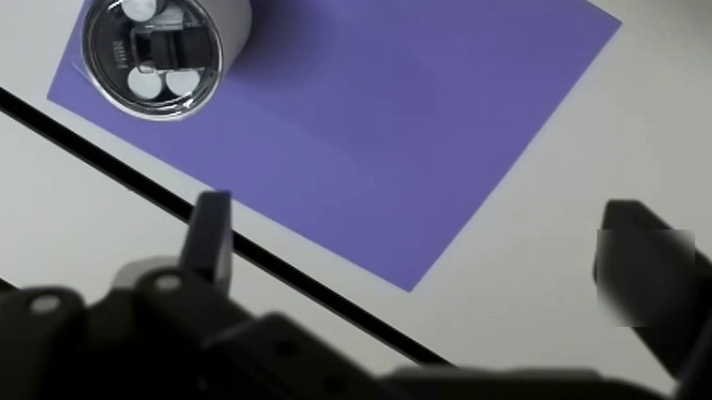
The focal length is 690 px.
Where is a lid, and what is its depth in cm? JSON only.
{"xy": [151, 43], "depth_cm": 40.2}
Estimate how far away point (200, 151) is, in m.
0.54
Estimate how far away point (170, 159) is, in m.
0.55
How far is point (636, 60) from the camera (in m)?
0.46
